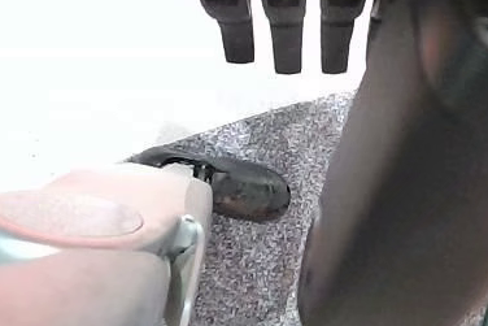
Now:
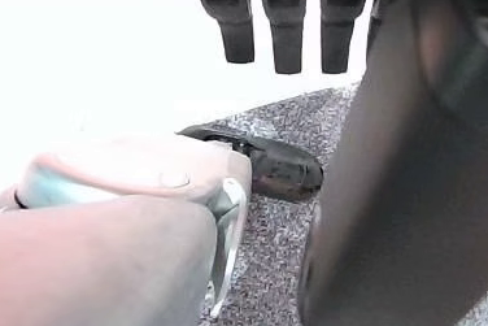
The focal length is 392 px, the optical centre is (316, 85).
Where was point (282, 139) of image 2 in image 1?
[247, 158]
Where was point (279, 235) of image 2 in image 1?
[246, 257]
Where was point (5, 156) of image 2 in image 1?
out of view
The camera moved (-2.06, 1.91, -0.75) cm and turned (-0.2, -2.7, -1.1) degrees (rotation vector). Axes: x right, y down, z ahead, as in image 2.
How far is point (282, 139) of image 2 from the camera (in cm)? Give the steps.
In image 1: (247, 158)
Lens distortion: small
Without the rotation = (247, 158) rotated by (0.2, 2.7, 1.1) degrees = (265, 155)
Shift in x = 265 - 282 = -17 px
Pixels from centre = 265 - 316 = -51 px
Depth = (focal length * move right - pixels from centre * move ahead) / shift = (392 * (-2.06) - (-51) * (-0.75)) / (-17) = (-807.52 - 38.25) / (-17) = -845.77 / (-17) = 49.8 cm
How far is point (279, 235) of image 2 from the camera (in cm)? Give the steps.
In image 1: (246, 257)
Lens distortion: small
Without the rotation = (246, 257) rotated by (0.2, 2.7, 1.1) degrees = (262, 253)
Shift in y = 253 - 235 = 18 px
Pixels from centre = 253 - 85 = 168 px
Depth = (focal length * move down - pixels from centre * move ahead) / shift = (392 * 1.91 - 168 * (-0.75)) / 18 = (748.72 - (-126)) / 18 = 874.72 / 18 = 48.6 cm
